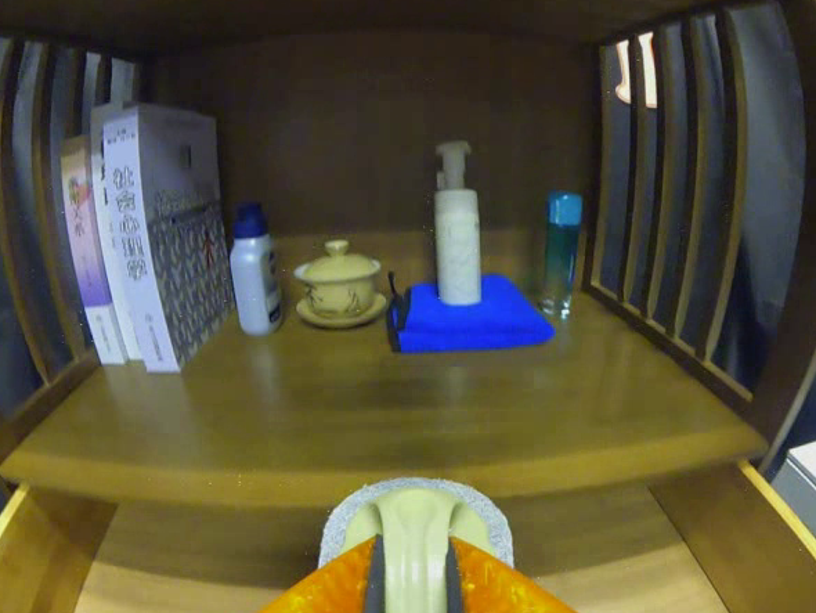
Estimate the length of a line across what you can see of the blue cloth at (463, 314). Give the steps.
Real size ≈ 14.0 cm
Edges: (388, 321), (533, 308)
Size in the image = √((533 - 388)² + (321 - 308)²) = 146 px
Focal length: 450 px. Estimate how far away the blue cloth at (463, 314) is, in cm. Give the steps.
Depth = focal length · real size / size in the image = 450 · 14.0 / 146 = 43.2 cm
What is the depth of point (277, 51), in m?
0.39
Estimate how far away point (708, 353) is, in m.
0.32
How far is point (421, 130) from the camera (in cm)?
45.3
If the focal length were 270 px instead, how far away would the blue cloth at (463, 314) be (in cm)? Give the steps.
Depth = focal length · real size / size in the image = 270 · 14.0 / 146 = 25.9 cm
